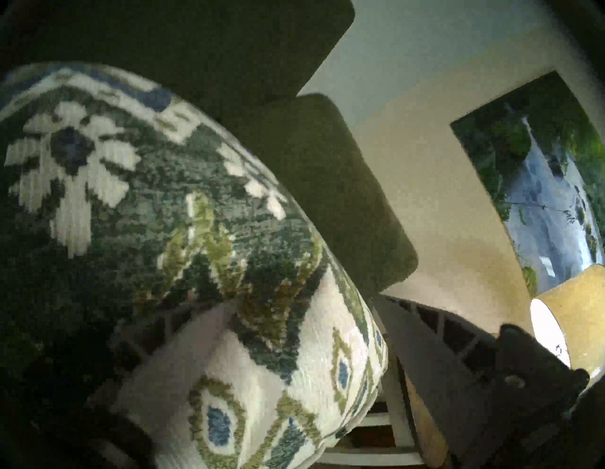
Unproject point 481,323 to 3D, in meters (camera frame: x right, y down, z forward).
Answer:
(0.954, 0.468, 1.078)

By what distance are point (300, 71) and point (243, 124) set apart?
0.212 meters

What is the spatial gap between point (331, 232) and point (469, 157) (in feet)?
3.944

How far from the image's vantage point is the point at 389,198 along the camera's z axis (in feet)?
4.532

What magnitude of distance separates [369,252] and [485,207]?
3.593 feet

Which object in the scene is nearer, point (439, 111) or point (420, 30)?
point (420, 30)

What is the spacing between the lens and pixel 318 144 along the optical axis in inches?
17.86

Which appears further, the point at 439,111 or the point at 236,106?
the point at 439,111

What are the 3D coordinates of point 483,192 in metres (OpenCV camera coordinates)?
(0.954, -0.228, 1.093)

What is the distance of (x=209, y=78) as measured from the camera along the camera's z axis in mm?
410

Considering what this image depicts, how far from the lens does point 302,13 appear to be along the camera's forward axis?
404mm

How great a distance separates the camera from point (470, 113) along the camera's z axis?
1112 millimetres

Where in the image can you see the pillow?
(230,228)

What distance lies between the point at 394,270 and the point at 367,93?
1242 mm

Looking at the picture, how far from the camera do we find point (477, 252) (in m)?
1.108

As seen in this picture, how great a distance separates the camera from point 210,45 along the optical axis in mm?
358

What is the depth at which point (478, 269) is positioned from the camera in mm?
1104
